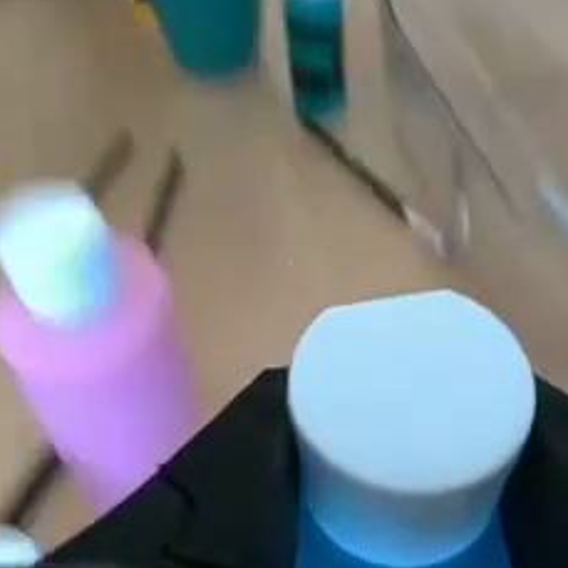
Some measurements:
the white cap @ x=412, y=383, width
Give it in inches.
1.0 in
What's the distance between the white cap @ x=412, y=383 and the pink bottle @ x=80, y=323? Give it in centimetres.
13.9 cm
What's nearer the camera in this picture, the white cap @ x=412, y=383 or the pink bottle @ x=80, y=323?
the white cap
